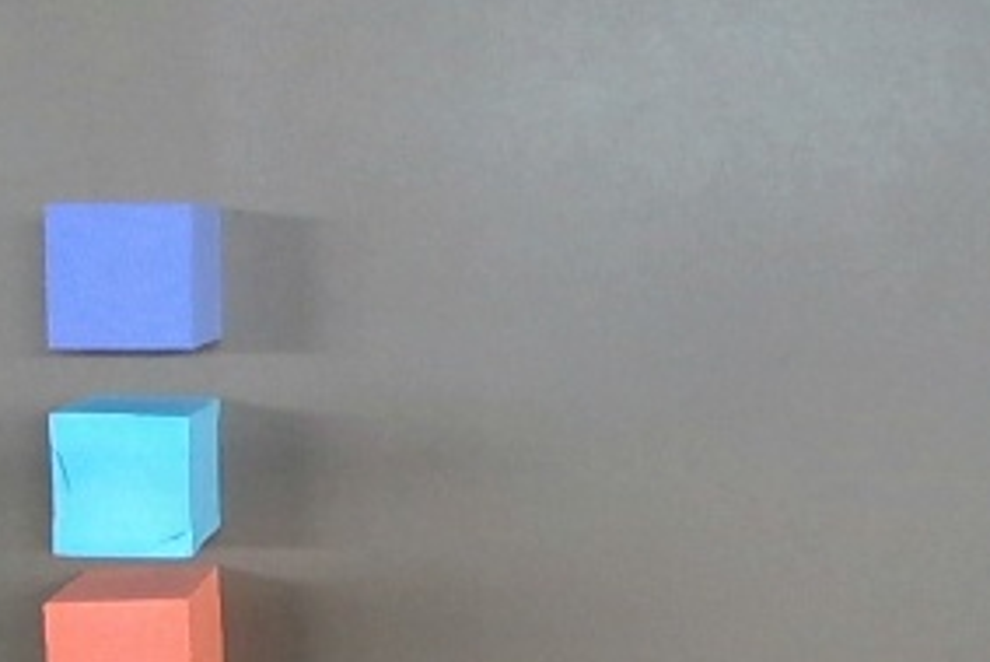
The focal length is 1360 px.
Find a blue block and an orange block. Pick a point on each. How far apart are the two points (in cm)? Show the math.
Blue block: pixel (138, 460), depth: about 56.5 cm
Orange block: pixel (131, 635), depth: about 57.3 cm
Difference in the image plane: about 7.5 cm
Depth difference = 57.3 - 56.5 = 0.8 cm
Total distance = sqrt(difference in the image plane^2 + depth difference^2) = sqrt(7.5^2 + 0.8^2) = 7.5 cm
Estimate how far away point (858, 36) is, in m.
0.61
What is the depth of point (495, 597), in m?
0.64
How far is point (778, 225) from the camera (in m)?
0.62
